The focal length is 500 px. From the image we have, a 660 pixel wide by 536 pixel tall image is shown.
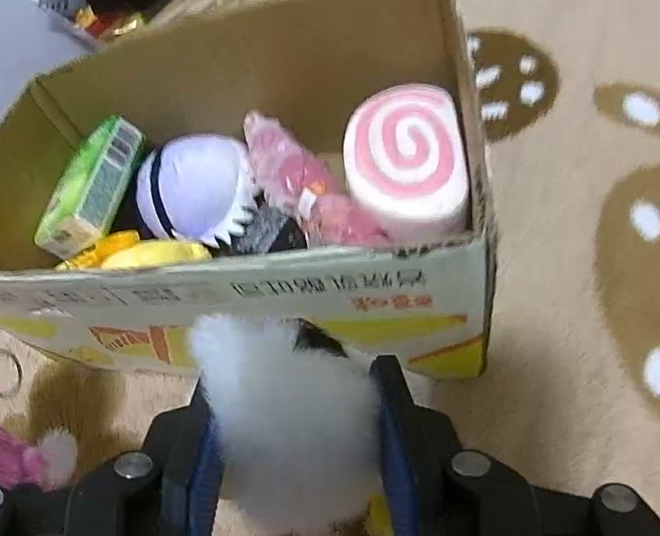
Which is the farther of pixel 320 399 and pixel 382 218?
pixel 382 218

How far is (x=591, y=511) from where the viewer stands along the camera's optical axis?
0.066 m

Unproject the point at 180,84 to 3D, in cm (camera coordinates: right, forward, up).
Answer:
(-8.2, 25.4, 10.1)

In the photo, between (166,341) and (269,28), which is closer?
(166,341)

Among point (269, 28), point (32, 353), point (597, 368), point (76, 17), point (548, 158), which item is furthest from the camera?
point (76, 17)

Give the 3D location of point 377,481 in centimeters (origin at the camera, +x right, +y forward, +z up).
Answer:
(1.1, 10.5, -4.8)

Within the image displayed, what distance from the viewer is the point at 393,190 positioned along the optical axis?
0.201m

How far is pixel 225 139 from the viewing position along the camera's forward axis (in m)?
0.274

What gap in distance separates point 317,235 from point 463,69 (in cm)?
9.3

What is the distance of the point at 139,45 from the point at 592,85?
272mm

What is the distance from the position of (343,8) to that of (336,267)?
142mm

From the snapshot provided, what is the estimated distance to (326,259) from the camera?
0.129 metres

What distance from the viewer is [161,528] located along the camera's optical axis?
0.213 ft

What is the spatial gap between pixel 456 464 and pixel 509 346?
148 millimetres

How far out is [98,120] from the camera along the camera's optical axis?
0.919 ft

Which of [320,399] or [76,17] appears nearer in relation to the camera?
[320,399]

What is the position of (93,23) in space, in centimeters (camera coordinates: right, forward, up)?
(-56.0, 99.7, 58.3)

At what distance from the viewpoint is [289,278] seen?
13.8 cm

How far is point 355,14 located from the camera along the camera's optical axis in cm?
21.1

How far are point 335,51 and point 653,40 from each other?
0.816 feet

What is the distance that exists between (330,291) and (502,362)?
0.106 m

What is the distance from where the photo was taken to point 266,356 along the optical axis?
0.096 meters

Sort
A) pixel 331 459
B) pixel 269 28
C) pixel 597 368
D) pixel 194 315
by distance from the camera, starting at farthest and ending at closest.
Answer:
pixel 269 28
pixel 597 368
pixel 194 315
pixel 331 459
